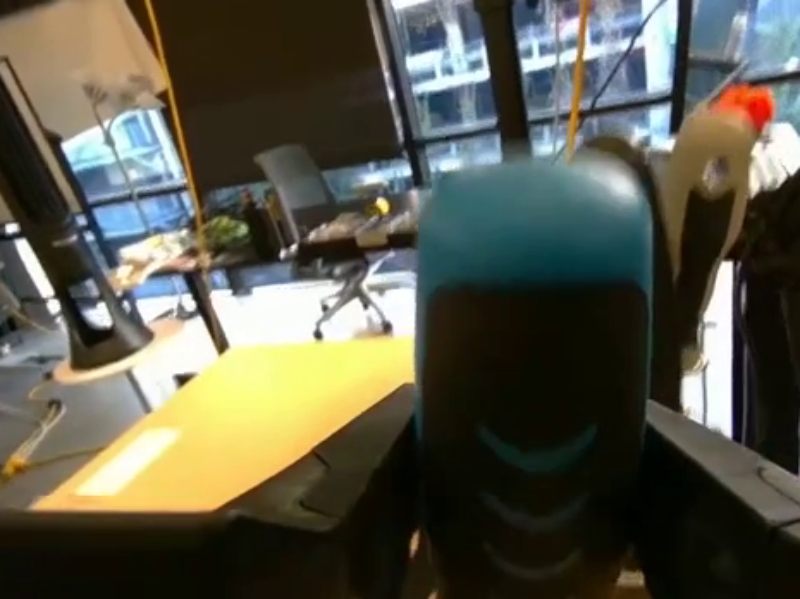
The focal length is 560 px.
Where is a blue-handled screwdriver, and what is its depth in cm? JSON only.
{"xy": [535, 372], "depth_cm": 7.5}
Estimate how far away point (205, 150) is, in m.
3.420
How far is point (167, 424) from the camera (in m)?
1.146
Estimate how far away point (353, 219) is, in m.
2.158
